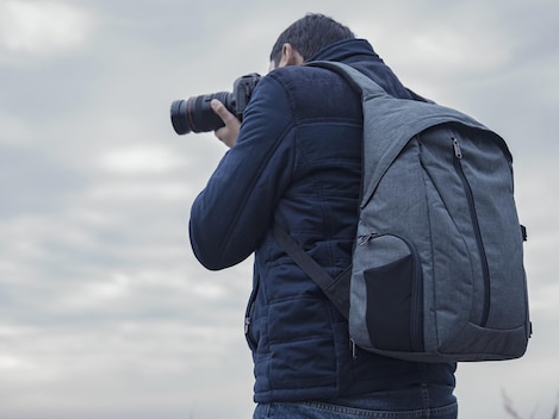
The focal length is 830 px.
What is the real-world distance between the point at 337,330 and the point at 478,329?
282mm

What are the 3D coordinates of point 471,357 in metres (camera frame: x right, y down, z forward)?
(0.39, 0.31, 1.73)

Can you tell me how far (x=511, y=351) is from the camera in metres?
1.82

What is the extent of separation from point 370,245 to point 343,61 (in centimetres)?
60

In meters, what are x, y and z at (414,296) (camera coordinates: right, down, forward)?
(0.27, 0.17, 1.65)

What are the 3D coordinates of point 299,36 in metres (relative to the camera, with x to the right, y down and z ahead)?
(0.06, -0.48, 2.29)

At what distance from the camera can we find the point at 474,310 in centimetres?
168

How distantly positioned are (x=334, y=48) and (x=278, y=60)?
24 centimetres

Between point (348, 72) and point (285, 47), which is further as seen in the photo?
point (285, 47)

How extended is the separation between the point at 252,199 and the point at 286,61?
63 cm

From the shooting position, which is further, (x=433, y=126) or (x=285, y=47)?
(x=285, y=47)

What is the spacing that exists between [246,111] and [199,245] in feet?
1.07

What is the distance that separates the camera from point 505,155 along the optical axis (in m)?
1.99

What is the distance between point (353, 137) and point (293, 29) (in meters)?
0.58

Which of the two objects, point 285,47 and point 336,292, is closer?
point 336,292

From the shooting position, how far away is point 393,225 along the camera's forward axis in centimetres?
170

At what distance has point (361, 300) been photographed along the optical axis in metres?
1.67

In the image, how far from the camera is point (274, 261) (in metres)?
1.80

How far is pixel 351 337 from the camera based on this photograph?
1694 millimetres

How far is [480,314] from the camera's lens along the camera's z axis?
1697 millimetres

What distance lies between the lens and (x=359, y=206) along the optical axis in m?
1.78
